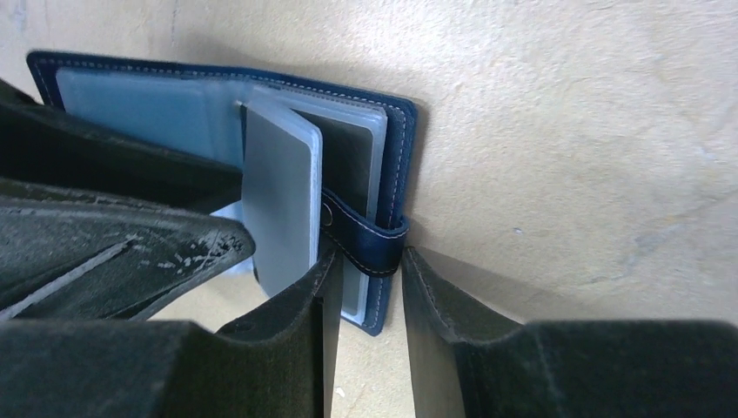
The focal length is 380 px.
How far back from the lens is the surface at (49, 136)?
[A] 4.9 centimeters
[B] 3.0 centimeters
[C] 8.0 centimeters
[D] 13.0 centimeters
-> D
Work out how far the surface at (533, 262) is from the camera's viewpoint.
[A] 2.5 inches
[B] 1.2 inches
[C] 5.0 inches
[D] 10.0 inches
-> C
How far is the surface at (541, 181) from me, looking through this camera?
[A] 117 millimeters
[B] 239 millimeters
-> A
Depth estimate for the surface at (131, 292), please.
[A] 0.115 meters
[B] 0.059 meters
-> A
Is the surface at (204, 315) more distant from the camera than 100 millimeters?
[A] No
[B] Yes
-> B
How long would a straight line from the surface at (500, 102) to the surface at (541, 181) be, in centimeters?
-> 2.8 centimeters.
